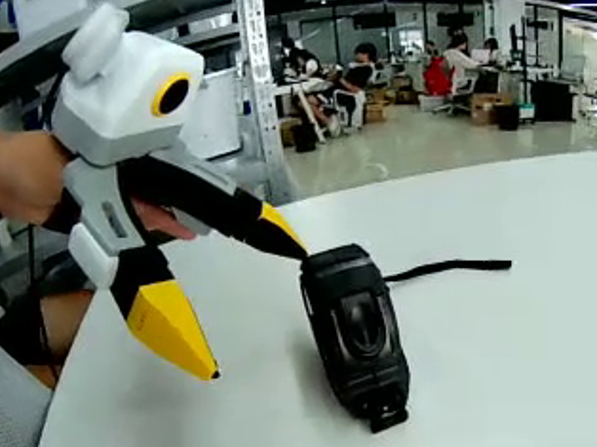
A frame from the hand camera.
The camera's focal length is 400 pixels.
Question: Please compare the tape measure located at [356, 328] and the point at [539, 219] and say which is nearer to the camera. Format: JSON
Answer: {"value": "tape measure located at [356, 328]"}

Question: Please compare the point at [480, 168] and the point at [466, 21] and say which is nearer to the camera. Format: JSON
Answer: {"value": "point at [480, 168]"}

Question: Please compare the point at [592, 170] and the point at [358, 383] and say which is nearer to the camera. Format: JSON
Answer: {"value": "point at [358, 383]"}

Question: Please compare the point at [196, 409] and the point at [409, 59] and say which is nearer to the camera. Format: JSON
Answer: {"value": "point at [196, 409]"}

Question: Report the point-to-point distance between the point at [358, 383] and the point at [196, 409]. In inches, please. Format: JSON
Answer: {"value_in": 5.0}

